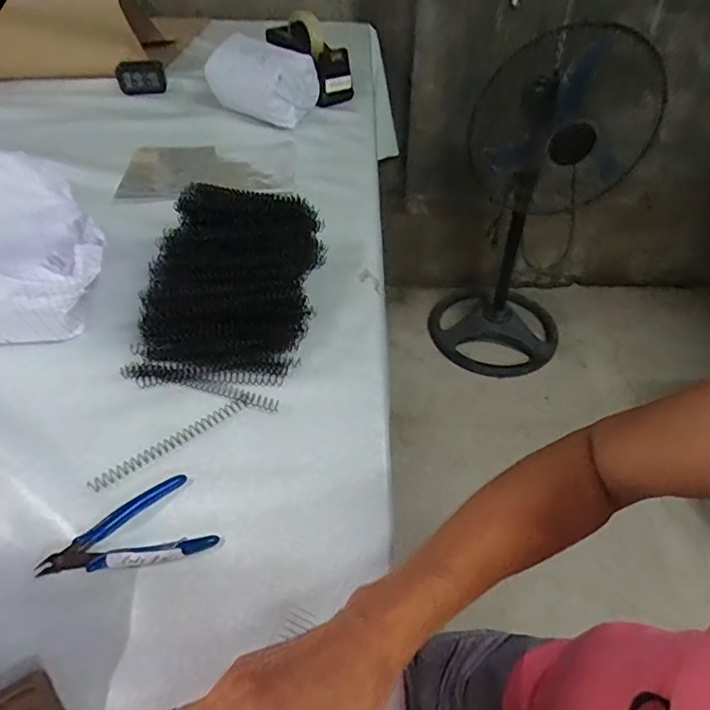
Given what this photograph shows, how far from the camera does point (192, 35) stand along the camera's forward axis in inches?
51.51

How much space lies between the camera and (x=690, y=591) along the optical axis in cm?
123.4

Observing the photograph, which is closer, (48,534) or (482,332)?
(48,534)

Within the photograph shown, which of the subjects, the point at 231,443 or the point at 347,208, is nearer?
the point at 231,443

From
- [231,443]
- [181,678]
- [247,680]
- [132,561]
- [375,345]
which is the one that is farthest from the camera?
[375,345]

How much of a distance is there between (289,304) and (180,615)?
0.30 metres

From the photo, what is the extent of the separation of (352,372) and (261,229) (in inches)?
7.50

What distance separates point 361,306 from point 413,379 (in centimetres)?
108.6

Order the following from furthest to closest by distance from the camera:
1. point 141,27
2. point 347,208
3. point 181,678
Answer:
point 141,27 → point 347,208 → point 181,678

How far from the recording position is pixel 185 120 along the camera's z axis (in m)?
0.99

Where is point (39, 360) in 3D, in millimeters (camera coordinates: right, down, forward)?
(-334, 5, 556)

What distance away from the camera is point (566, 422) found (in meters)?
1.62

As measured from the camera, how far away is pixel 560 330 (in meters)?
1.86

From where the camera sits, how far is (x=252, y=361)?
1.749 feet

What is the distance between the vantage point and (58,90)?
3.589 ft

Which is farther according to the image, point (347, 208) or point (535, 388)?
point (535, 388)

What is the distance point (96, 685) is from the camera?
1.132ft

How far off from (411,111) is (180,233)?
51.49 inches

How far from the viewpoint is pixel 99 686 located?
34.4cm

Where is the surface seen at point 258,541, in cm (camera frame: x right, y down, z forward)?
(-7.6, 14.7, 41.2)

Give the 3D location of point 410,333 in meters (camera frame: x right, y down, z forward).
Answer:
(0.189, -0.073, 1.801)

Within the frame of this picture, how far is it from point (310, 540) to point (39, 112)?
3.586ft

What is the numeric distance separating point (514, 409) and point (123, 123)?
1294 mm
